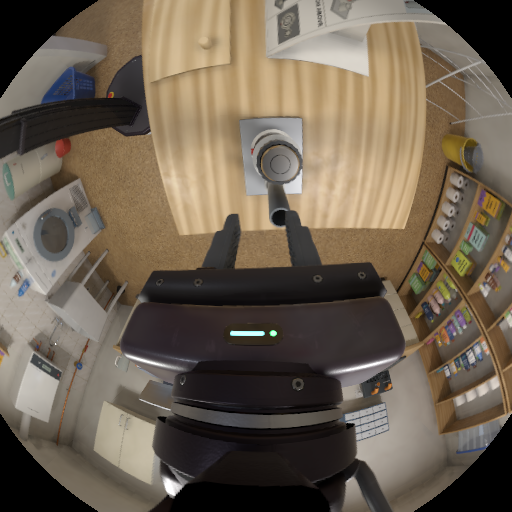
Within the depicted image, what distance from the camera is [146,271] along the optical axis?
5.600ft

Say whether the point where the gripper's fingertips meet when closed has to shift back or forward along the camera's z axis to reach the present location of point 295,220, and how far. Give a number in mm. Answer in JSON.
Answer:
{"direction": "back", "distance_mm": 25}

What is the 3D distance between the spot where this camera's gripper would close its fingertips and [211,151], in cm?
23.3

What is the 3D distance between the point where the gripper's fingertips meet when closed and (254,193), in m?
0.200

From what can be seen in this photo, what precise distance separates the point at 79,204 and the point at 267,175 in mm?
1887

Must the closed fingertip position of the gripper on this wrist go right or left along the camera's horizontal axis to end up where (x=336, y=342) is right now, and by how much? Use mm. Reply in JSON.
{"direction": "right", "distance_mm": 19}

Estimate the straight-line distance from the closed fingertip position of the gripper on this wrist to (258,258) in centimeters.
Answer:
136.7

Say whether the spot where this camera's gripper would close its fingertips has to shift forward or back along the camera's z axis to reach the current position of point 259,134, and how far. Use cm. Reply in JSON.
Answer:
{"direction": "forward", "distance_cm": 8.1}

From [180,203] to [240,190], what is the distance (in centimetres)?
13.9

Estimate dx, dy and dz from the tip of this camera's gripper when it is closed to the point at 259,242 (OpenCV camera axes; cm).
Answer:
(2.2, -7.5, 126.2)

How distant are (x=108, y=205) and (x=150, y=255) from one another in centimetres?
64.7

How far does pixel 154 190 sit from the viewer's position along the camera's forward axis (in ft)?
3.773

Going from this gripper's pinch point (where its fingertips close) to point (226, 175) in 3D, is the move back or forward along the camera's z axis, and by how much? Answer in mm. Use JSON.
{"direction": "forward", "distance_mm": 167}

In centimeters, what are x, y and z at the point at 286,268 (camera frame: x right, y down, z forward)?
(1.3, 0.5, 7.7)

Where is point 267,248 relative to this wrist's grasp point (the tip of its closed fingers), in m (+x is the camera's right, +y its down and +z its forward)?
(0.087, -0.029, 1.296)

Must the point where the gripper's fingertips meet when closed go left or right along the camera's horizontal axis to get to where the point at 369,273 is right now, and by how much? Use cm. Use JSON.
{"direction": "right", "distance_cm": 4.4}

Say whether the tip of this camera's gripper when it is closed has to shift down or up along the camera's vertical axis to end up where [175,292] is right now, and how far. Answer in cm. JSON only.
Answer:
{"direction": "down", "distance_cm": 4.7}

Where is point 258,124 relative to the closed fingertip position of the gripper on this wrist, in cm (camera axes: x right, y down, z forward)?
(-0.2, -19.4, 9.3)

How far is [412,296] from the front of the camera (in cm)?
167.6

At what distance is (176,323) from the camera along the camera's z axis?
58 mm
